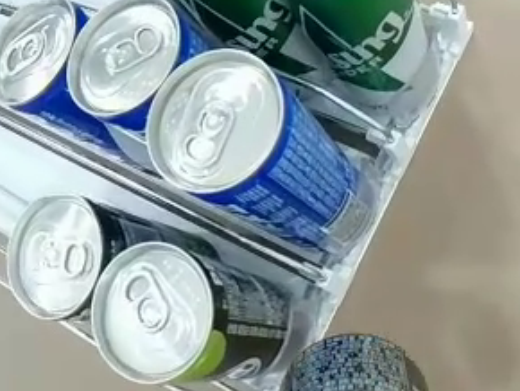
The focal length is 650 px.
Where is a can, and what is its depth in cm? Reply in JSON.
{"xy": [232, 137], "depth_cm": 21.0}
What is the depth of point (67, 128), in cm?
26.4
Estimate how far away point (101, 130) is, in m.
0.28
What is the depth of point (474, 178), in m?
0.33
